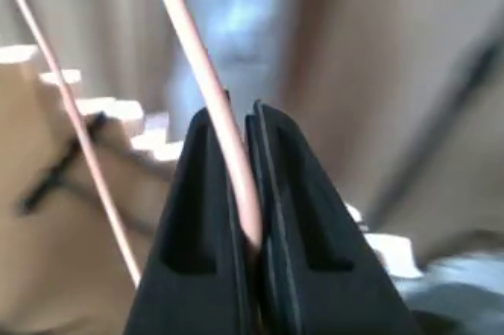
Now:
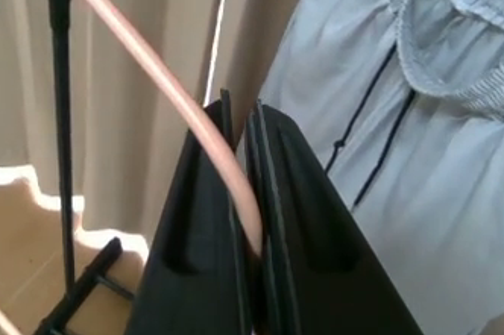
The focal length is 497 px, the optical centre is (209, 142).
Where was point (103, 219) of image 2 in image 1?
[93, 86]
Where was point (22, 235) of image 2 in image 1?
[26, 106]
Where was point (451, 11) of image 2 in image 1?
out of view
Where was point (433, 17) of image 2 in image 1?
out of view
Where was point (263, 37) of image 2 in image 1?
out of view
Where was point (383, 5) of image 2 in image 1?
out of view
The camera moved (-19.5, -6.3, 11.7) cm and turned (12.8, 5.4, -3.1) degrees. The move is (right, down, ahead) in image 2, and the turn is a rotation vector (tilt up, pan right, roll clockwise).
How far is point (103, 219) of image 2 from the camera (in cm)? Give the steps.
Same point in image 1: (93, 86)
Lens distortion: small
Without the rotation = (93, 86) rotated by (-12.8, -5.4, 3.1) degrees = (43, 190)
Disparity in x = 43 - 103 = -60 px
Pixels from centre = 43 - 209 = -166 px
Depth = (focal length · move right - pixels from centre · move ahead) / disparity = (497 · (-19.5) - (-166) · 11.7) / (-60) = (-9691.5 - (-1942.2)) / (-60) = -7749.3 / (-60) = 129.2 cm
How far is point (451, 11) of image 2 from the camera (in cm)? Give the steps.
Same point in image 1: out of view, so can't triangulate
Depth ≈ 41.3 cm
